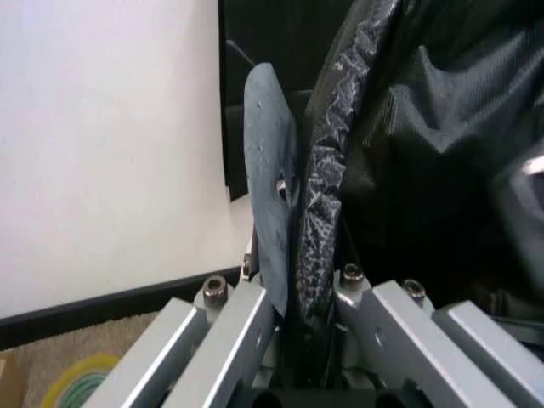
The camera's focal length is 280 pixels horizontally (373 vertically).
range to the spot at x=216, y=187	465 millimetres
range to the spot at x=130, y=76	339 millimetres
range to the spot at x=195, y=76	368 millimetres
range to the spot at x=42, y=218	385 millimetres
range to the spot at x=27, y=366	455 millimetres
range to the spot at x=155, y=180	421 millimetres
